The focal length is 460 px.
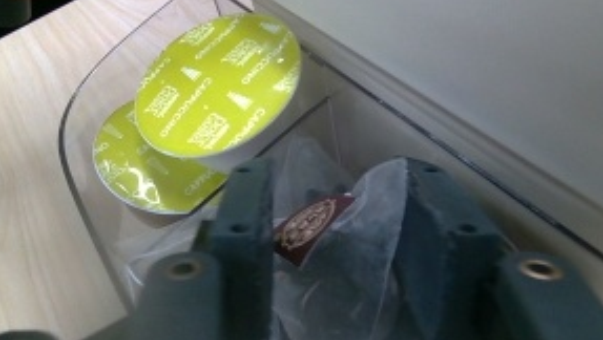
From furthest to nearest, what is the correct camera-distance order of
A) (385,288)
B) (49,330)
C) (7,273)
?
(7,273) > (49,330) > (385,288)

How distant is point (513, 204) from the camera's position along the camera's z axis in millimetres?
89

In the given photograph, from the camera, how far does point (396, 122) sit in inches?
4.33

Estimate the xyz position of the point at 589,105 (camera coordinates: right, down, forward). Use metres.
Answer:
(0.044, -0.010, 0.070)

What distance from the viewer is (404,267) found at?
8.8 cm

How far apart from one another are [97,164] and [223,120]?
5.2cm

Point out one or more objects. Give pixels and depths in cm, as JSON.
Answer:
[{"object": "dark red tag", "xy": [312, 225], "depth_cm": 9.4}]

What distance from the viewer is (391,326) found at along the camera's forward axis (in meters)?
0.09

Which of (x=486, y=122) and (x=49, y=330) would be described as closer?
(x=486, y=122)

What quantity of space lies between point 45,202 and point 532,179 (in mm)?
274

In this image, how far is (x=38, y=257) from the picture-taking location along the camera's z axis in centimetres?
25.0

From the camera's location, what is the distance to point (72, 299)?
230mm

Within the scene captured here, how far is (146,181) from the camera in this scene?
0.14 m

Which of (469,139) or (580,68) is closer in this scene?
(580,68)

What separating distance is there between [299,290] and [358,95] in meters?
0.06

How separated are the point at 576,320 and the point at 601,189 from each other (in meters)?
0.03

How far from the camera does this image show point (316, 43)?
127 millimetres

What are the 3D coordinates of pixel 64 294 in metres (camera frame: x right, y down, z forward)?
(-0.122, 0.064, 0.233)
